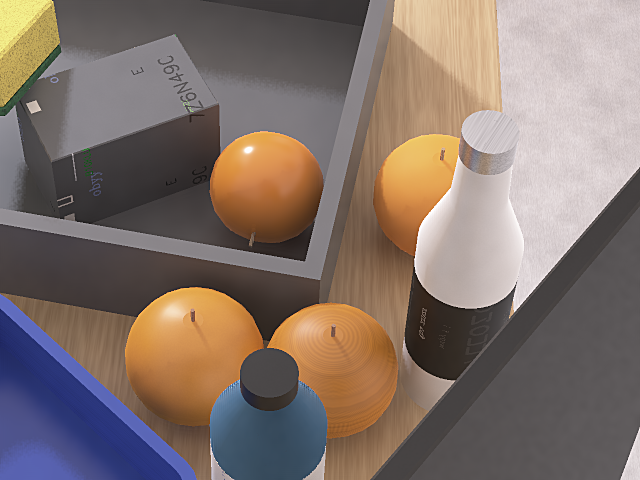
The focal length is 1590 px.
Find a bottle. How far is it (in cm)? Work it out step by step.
Location: (268, 423)
Edge pixels: (211, 414), (325, 414)
Size in the image = 325 − 211 = 114 px
Physical size ≈ 6.0 cm
Depth = focal length × physical size ÷ size in the image = 1590 × 6.0 ÷ 114 = 83.7 cm
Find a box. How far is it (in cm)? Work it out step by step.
Location: (120, 131)
Edge pixels: (98, 60), (145, 203)
Size in the image = √((145 − 98)² + (203 − 60)²) = 151 px
Physical size ≈ 10.1 cm
Depth = focal length × physical size ÷ size in the image = 1590 × 10.1 ÷ 151 = 106.4 cm
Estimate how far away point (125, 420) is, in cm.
91.7
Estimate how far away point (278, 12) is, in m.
1.19
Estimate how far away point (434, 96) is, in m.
1.15
